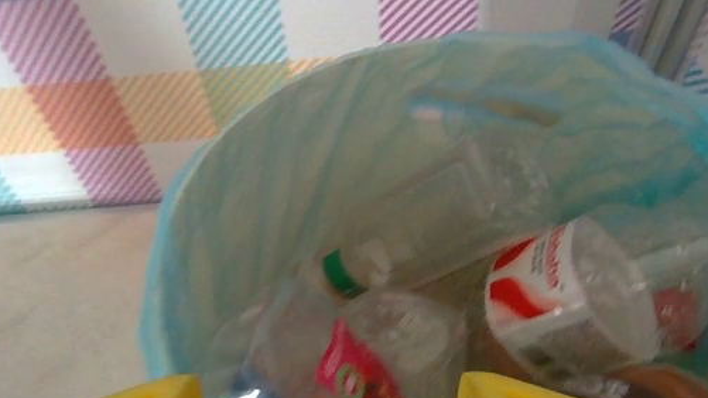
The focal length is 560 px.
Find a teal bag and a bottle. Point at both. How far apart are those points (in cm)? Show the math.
Teal bag: pixel (262, 198), depth ≈ 28.5 cm
Bottle: pixel (614, 290), depth ≈ 23.4 cm
Gap in the image plane ≈ 15.9 cm
Depth gap = 28.5 - 23.4 = 5.1 cm
Straight-line distance = √(gap in the image plane² + depth gap²) = √(15.9² + 5.1²) = 16.7 cm
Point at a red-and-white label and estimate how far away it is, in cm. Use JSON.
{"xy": [352, 374], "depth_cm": 18.5}
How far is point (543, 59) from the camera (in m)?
0.285
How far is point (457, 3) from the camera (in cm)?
48.8
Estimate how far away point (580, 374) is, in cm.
24.8
